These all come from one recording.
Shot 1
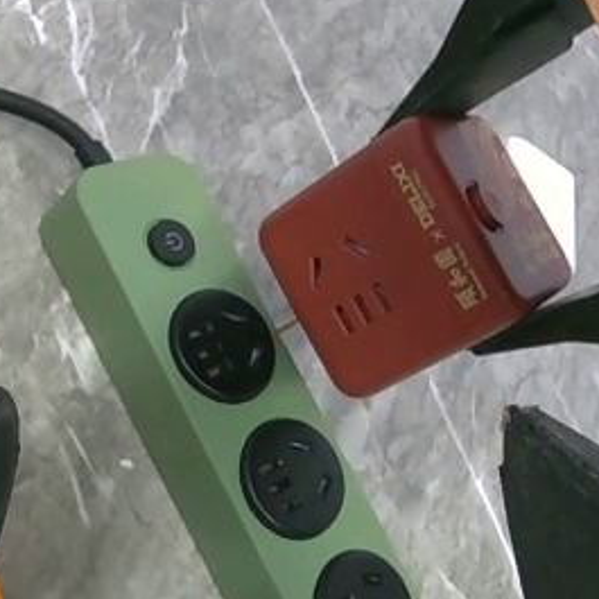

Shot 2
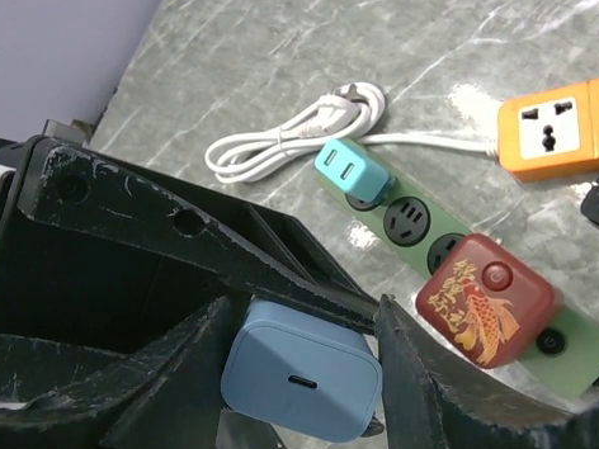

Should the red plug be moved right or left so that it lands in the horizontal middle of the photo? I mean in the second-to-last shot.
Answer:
Left
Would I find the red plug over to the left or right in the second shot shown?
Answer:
Right
